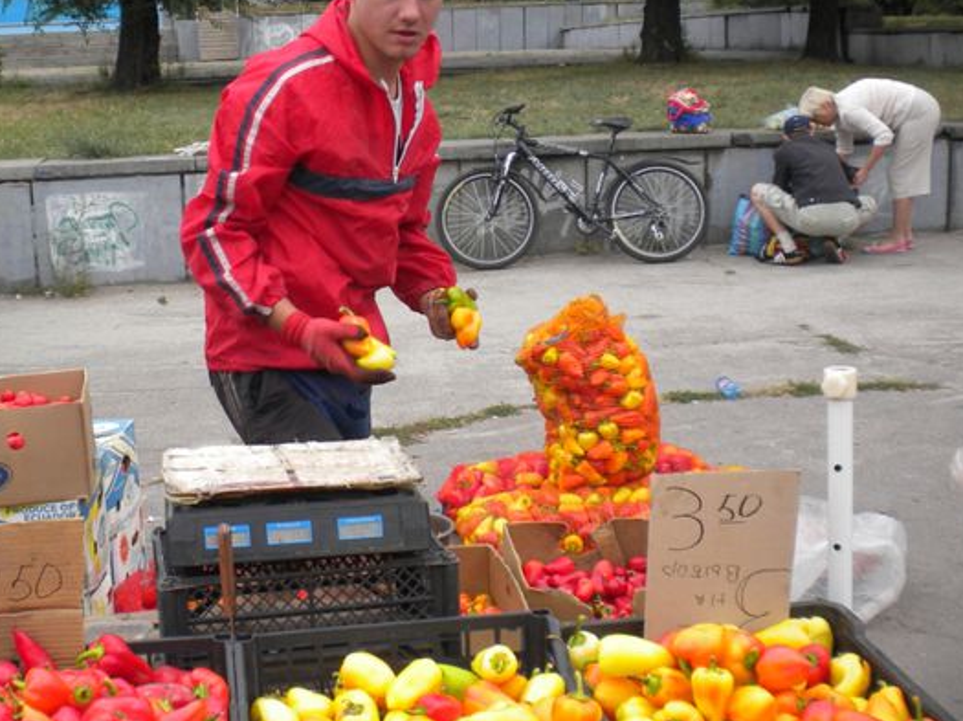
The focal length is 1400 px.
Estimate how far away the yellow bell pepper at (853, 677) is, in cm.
275.0
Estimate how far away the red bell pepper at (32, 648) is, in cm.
285.5
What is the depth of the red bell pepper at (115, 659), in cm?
282.6
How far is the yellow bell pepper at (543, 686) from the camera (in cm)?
267.8
